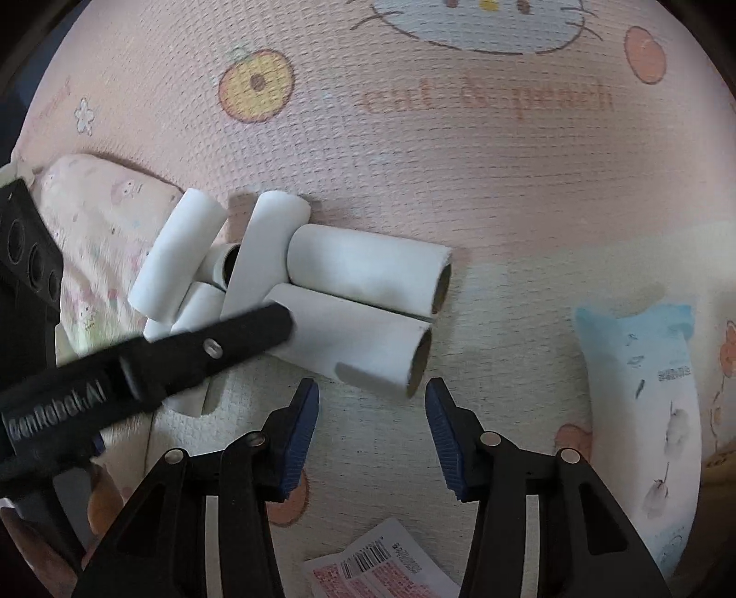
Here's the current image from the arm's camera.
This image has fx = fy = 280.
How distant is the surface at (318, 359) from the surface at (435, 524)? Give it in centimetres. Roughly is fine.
My estimate is 11 cm.
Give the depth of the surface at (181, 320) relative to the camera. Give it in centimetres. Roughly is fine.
I'd estimate 17 cm.
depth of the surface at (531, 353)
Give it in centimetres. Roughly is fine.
Depth: 14 cm.
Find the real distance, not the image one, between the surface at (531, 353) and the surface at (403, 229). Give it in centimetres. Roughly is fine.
Approximately 12 cm.
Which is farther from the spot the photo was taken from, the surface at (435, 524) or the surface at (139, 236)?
The surface at (139, 236) is farther.
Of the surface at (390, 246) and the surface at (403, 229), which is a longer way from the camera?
I'd go with the surface at (403, 229).
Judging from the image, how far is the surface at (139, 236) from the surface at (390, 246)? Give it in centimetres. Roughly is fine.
Approximately 25 cm.
